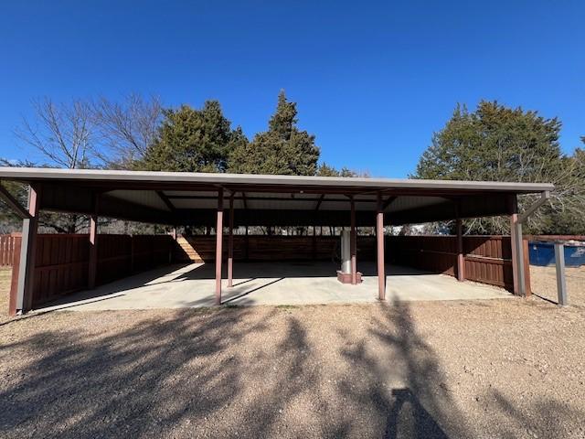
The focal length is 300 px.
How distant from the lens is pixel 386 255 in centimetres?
1560

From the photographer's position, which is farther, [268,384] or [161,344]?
[161,344]

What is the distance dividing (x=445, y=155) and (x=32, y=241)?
19973 mm

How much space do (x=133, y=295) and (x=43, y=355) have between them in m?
3.23

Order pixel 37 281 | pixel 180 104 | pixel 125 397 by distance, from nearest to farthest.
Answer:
pixel 125 397, pixel 37 281, pixel 180 104

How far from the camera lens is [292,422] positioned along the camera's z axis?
2.39 m

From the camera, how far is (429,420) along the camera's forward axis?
7.97 feet

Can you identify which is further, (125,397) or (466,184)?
(466,184)

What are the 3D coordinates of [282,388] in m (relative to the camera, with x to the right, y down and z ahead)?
(-0.09, 1.62, 2.91)

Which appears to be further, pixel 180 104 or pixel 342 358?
pixel 180 104

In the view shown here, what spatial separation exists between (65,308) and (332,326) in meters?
4.94

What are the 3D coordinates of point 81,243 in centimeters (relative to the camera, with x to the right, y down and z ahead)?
(-503, 58, 722)

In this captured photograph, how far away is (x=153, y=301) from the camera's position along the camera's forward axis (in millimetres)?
6340

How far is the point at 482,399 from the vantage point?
9.00 feet

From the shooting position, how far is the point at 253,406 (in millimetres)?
2602

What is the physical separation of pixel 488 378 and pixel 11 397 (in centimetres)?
459

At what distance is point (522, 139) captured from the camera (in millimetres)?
16969

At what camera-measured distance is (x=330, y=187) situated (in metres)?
6.89

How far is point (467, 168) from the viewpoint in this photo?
56.2 ft

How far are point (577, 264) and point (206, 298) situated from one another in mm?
14208

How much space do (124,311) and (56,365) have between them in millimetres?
2169

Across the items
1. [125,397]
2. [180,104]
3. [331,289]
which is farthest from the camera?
[180,104]

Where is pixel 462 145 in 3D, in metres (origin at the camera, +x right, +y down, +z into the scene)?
(10.21, -4.41, 18.09)
